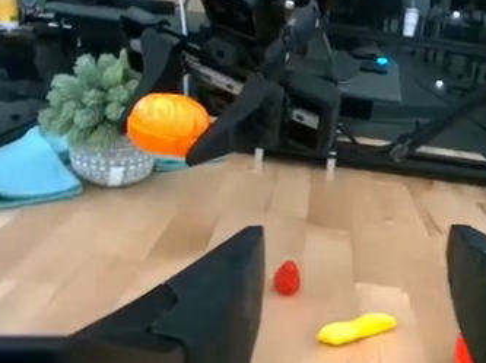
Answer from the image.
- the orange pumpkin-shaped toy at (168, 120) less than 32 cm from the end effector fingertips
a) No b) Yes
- b
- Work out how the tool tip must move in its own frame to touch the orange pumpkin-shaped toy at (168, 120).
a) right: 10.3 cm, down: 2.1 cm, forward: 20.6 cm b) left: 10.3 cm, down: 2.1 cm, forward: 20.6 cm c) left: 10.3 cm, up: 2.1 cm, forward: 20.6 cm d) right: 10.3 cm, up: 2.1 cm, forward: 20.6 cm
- b
